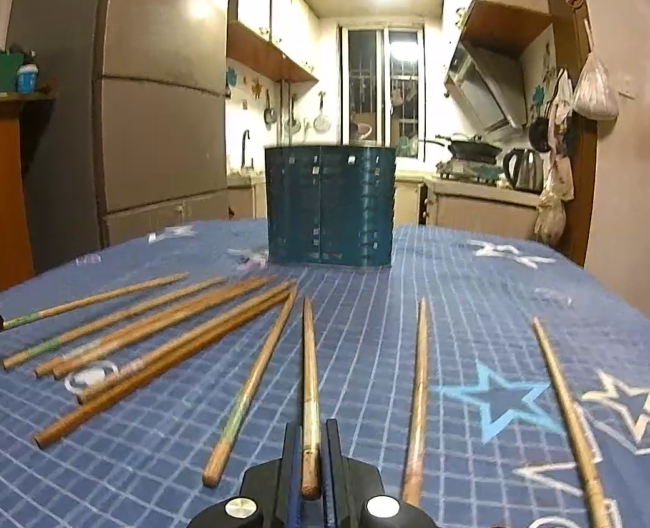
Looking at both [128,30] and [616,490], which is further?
[128,30]

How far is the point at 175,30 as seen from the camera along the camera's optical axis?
925 mm

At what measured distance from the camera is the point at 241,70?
2.627 m

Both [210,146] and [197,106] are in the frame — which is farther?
[210,146]

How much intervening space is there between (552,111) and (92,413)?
62.70 inches

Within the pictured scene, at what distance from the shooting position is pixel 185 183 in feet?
3.584

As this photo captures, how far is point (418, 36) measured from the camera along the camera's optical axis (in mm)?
3098

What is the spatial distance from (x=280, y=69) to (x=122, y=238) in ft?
8.108

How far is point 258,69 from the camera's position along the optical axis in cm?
278.1

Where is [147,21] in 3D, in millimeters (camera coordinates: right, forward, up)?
(-458, 812, 685)

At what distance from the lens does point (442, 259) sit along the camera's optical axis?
1.592 ft

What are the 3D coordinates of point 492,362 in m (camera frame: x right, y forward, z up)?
(0.107, 0.221, -0.059)

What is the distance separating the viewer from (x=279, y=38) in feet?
7.266

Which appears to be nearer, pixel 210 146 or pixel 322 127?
pixel 210 146

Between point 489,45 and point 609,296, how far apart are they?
6.727 ft

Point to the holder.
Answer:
(330, 206)

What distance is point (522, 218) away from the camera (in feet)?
4.828

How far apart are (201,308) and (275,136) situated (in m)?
3.292
